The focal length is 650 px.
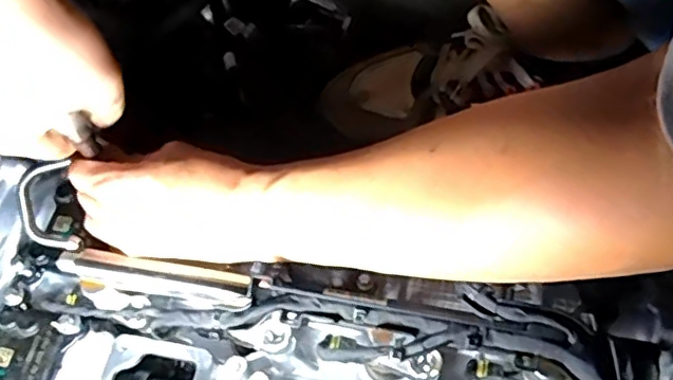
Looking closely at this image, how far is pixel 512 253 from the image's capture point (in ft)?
0.774

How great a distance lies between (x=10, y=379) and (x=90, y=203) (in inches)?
4.76

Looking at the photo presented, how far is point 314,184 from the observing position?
32.0 cm

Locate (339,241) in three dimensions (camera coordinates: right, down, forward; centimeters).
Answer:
(0.2, 2.6, 32.3)

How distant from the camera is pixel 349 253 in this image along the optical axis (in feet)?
1.055

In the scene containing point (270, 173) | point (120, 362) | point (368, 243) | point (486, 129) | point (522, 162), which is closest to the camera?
point (522, 162)

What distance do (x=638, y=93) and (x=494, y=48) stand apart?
0.260 metres

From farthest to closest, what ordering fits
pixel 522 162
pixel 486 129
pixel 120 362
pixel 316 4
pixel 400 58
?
pixel 316 4 > pixel 400 58 > pixel 120 362 > pixel 486 129 > pixel 522 162

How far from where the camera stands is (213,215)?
371 mm

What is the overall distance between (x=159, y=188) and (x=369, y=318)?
14.2 cm

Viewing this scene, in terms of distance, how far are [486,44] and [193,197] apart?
0.234 m

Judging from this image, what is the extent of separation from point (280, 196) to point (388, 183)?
3.14 inches

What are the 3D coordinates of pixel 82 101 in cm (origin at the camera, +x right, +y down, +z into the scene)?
(-13.3, -4.5, 34.4)

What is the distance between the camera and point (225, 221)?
1.212ft

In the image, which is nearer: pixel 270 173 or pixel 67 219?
pixel 270 173

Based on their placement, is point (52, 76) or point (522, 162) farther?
point (52, 76)

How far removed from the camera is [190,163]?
14.82 inches

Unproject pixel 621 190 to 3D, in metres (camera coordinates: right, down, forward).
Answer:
(0.086, 0.000, 0.197)

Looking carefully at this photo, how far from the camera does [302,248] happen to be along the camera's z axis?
13.57 inches

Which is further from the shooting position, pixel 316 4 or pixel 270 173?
pixel 316 4

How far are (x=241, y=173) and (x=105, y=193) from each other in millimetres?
81

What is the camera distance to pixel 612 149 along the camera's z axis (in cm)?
20.2

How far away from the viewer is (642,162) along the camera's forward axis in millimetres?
194
